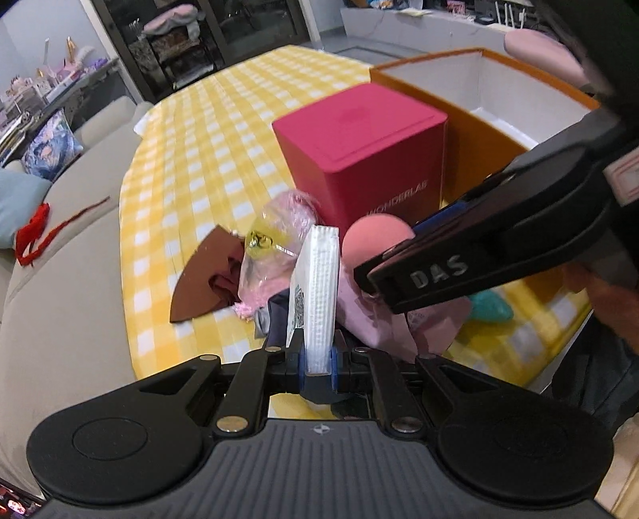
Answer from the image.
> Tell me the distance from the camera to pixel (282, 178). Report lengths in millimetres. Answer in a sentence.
As far as I can tell, pixel (282, 178) is 383 millimetres from the camera.
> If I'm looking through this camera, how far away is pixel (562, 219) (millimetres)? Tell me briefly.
The distance from the camera to pixel (562, 219) is 47 millimetres.
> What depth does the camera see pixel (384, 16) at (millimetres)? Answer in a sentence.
From the viewpoint of this photo, pixel (384, 16) is 1577 millimetres away.
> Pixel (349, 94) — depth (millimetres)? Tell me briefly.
Pixel (349, 94) is at a depth of 249 millimetres.
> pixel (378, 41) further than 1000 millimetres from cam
yep
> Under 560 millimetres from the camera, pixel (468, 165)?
yep
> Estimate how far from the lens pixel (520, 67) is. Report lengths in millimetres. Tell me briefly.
Pixel (520, 67) appears at a camera distance of 260 millimetres.
